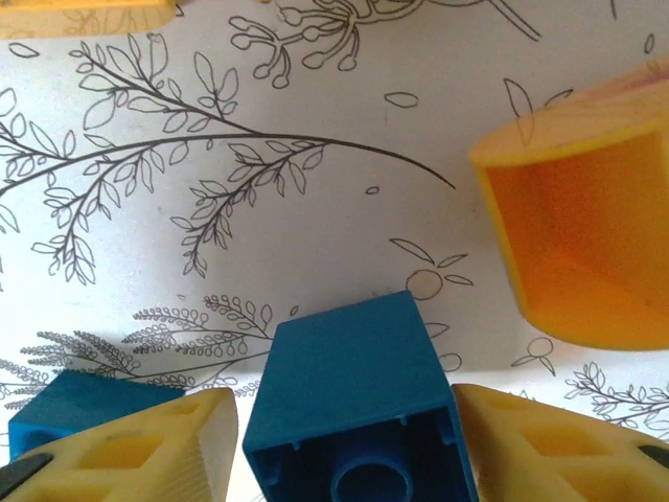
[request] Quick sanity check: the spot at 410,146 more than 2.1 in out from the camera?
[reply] yes
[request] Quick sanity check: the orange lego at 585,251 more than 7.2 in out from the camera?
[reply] no
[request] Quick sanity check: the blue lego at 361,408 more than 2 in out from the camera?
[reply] yes
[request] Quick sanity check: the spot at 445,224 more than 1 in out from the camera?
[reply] yes
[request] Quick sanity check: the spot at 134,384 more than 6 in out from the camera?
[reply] no
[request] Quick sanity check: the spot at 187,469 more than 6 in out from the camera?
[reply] no
